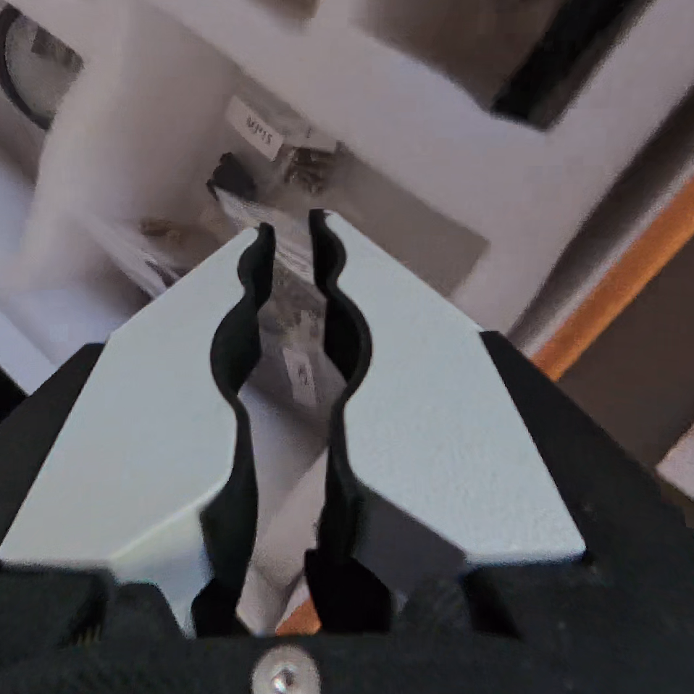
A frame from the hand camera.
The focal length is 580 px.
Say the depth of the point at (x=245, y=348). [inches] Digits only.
4.3
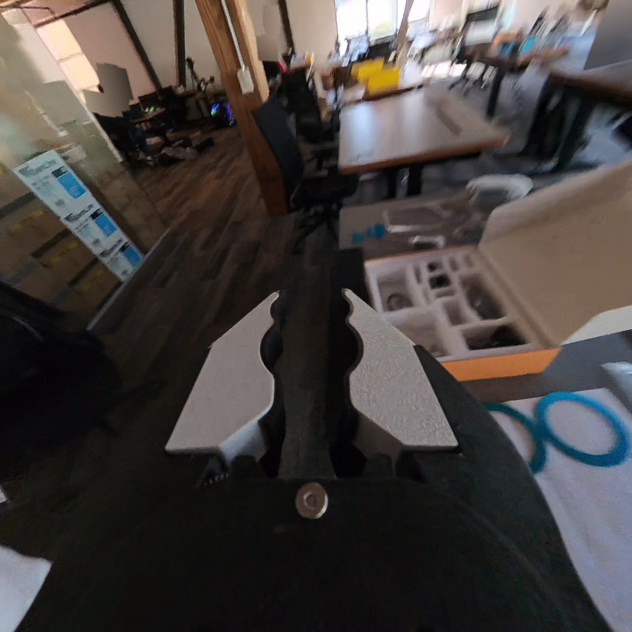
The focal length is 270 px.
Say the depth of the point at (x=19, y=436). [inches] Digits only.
38.7
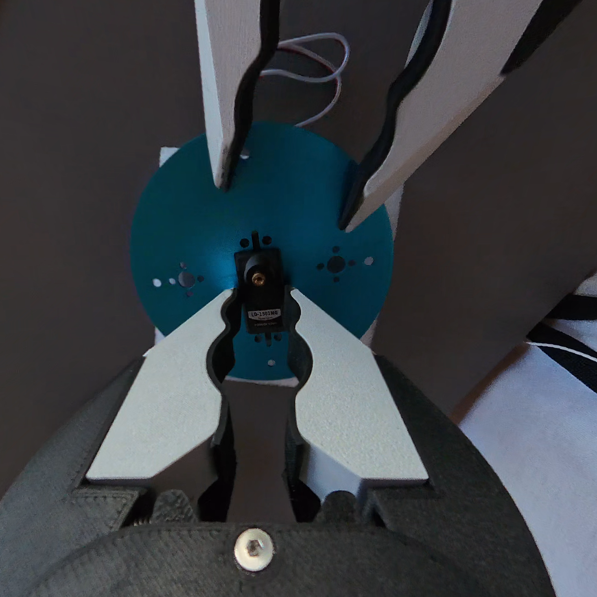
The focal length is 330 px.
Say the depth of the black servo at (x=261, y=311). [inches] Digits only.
5.9
